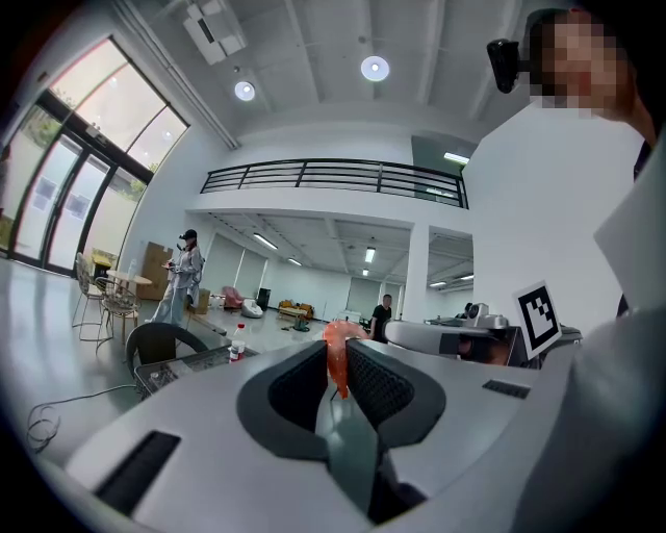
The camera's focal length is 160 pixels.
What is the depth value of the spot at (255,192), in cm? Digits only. 254.2
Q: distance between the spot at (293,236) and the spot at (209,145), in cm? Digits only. 337.5
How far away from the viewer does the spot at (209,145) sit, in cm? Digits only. 283.4
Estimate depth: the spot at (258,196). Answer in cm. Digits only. 250.6
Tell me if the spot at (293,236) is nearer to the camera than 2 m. no
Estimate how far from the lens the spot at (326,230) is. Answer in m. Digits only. 3.337
